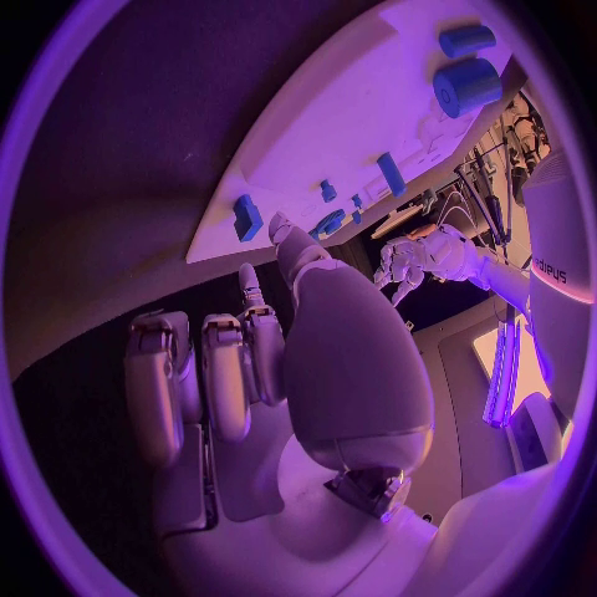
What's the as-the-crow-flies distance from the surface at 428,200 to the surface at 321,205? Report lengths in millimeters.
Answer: About 1448 mm apart.
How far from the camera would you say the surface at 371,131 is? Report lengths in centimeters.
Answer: The surface at 371,131 sits about 9.4 cm away.
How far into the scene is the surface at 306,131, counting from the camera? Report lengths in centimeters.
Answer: It's about 7.7 cm away.
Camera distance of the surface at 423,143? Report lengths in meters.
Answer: About 0.156 m from the camera.
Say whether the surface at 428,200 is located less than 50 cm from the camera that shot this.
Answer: No
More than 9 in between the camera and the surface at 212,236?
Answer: No
